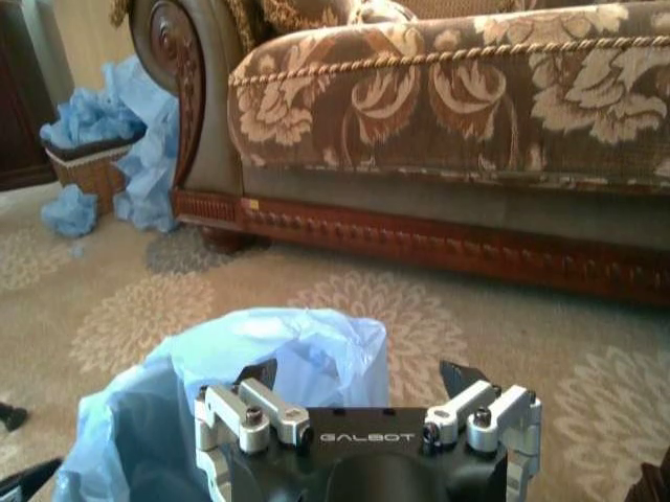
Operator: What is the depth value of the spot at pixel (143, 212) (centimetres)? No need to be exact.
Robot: It's 119 centimetres away.
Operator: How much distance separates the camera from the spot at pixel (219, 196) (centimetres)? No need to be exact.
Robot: The depth is 99 centimetres.
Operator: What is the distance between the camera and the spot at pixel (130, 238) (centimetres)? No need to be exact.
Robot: Its depth is about 120 centimetres.
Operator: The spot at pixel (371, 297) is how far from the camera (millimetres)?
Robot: Somewhere near 889 millimetres.
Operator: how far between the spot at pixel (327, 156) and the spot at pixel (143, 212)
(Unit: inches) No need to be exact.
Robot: About 31 inches.
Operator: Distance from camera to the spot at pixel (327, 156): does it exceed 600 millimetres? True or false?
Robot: True
